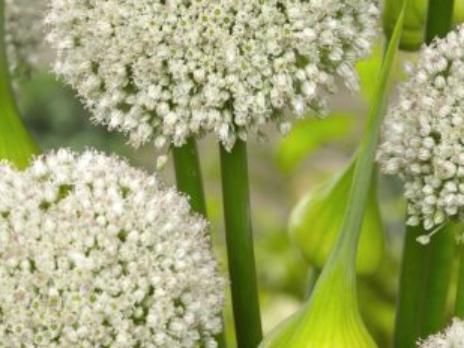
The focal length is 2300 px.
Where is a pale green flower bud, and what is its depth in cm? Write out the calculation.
Pixel: (331, 218)
Edges: (299, 201), (383, 251)
Span in the image = √((383 − 299)² + (251 − 201)²) = 98 px
Physical span ≈ 2.9 cm
Depth = focal length × physical span ÷ span in the image = 2300 × 2.9 ÷ 98 = 68.1 cm
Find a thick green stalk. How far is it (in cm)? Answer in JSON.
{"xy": [437, 21], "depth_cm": 66.8}
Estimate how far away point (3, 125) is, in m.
0.650
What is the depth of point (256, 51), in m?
0.611
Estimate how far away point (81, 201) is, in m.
0.584
